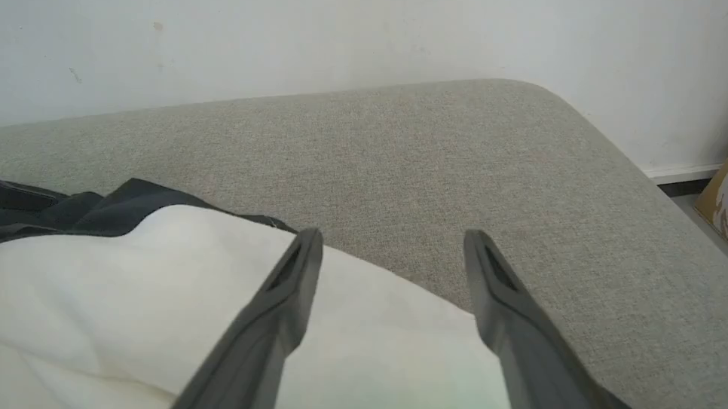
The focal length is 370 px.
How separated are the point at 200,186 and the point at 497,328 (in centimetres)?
23.6

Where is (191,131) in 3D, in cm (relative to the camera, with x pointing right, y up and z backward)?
(-14.9, 6.3, -32.8)

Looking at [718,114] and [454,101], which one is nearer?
[454,101]

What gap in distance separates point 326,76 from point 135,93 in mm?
248

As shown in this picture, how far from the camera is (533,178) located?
261 mm

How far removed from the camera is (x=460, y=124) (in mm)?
318

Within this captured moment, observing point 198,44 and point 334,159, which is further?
point 198,44

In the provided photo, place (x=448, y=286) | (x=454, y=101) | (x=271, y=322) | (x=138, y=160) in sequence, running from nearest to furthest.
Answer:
(x=271, y=322), (x=448, y=286), (x=138, y=160), (x=454, y=101)

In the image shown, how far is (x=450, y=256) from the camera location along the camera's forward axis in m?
0.210

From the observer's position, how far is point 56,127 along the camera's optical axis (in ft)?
1.179

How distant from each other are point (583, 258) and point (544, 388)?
17.5 cm

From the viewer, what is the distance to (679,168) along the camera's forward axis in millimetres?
650

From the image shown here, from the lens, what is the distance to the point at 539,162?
0.906 ft

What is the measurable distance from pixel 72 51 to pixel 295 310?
1.764ft

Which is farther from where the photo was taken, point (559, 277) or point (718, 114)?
point (718, 114)

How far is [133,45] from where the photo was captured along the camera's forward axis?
1.487 ft

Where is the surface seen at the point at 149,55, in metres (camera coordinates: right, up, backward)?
(-0.262, 0.183, -0.463)

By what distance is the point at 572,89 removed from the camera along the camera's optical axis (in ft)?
1.737

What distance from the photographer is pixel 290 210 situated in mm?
242

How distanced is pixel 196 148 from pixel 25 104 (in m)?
0.370

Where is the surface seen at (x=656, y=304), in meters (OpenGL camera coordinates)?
(0.157, -0.054, -0.187)

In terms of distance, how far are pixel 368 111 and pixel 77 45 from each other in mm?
373

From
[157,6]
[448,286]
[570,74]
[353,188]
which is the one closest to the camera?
[448,286]
